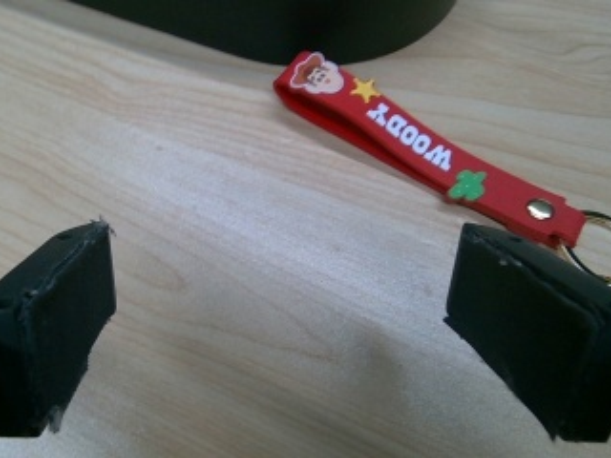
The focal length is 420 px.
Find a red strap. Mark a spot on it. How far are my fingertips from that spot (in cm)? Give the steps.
Where the fingertips would meet: at (278, 252), depth ≈ 11.2 cm
Red strap: at (337, 100), depth ≈ 13.9 cm
Forward = object depth − fingertip depth = 13.9 − 11.2 = 2.7 cm
Right of the fingertips ≈ 2.2 cm
Down from the fingertips ≈ -5.0 cm
Total distance = √(forward² + right² + down²) = √(2.7² + 2.2² + (-5.0)²) = 6.1 cm
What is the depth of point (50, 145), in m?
0.15
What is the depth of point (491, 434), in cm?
10.8
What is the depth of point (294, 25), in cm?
14.9
